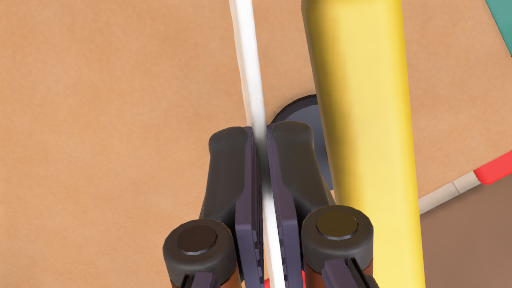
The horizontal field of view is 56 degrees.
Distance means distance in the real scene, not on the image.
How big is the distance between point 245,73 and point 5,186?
0.526 meters

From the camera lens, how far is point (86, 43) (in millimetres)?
475

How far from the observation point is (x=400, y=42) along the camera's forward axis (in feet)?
0.487

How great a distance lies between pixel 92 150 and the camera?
0.540 m

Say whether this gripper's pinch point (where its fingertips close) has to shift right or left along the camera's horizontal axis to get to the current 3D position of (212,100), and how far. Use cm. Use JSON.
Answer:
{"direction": "left", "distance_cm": 4.9}

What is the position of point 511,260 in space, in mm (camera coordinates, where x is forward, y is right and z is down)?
(1269, 669, 305)

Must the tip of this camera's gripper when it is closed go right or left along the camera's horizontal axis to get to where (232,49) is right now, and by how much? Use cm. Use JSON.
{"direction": "left", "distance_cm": 2.6}

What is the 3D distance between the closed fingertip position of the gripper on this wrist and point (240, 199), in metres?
0.024

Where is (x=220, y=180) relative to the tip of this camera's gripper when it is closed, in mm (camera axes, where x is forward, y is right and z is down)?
(-16, -11, -3)

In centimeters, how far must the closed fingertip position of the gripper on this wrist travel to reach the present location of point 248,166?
1.4

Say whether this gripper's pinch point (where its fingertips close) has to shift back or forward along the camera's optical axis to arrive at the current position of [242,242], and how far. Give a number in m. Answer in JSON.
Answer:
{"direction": "back", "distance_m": 0.029}

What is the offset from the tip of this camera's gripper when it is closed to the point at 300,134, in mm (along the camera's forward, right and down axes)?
(-3, 10, -14)

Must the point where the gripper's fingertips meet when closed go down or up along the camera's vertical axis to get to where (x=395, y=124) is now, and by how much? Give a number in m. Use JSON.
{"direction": "up", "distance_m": 0.018}

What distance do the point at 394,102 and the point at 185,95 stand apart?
1.225 ft

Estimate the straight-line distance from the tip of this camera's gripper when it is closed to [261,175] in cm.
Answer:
0.9

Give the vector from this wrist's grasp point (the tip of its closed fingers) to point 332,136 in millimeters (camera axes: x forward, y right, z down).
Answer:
(29, 23, -14)

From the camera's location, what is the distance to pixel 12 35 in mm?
469

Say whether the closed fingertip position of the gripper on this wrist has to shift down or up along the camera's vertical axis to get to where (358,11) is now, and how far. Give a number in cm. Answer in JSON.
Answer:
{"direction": "up", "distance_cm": 5.0}

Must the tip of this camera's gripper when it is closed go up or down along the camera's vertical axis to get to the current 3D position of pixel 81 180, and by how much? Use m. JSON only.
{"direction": "down", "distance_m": 0.030}

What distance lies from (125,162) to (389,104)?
1.441 ft
